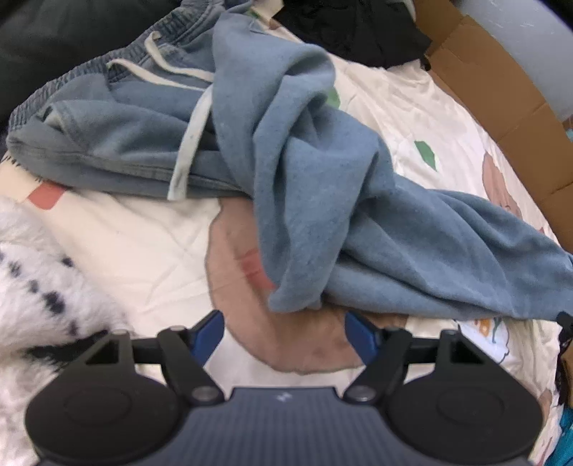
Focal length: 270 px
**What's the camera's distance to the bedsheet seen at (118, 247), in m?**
About 0.191 m

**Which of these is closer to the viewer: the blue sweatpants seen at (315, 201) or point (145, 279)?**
The blue sweatpants seen at (315, 201)

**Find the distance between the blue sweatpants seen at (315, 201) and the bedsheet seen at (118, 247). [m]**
About 0.164 m

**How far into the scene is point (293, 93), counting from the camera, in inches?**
About 5.8 in

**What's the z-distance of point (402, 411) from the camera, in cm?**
About 4.9 cm

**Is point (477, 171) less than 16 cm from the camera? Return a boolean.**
False

